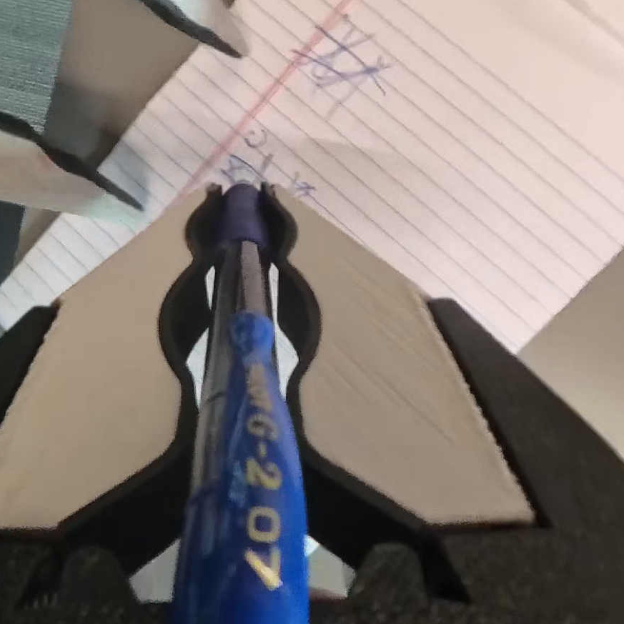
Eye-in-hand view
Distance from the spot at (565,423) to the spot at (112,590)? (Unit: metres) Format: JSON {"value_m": 0.059}
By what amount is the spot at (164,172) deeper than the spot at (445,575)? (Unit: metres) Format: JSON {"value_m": 0.104}
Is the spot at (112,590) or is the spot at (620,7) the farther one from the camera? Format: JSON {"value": "spot at (620,7)"}
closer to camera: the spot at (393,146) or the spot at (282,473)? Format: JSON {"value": "spot at (282,473)"}
